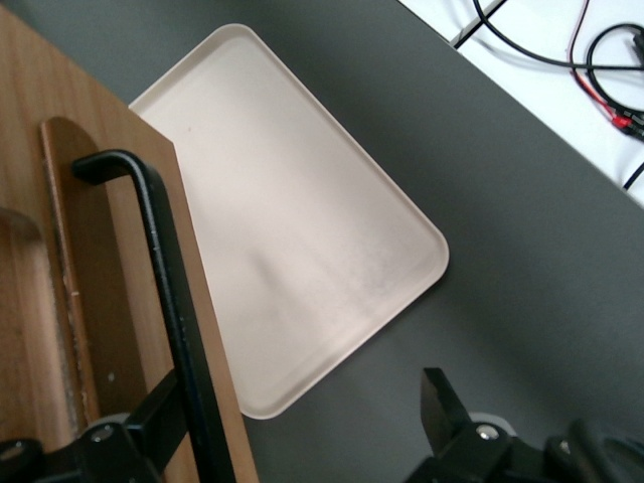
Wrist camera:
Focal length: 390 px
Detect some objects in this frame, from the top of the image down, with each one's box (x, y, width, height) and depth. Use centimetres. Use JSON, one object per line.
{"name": "wooden box with handle", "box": [0, 6, 258, 476], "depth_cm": 13.5}
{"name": "beige plastic tray", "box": [131, 25, 318, 394], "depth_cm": 41.1}

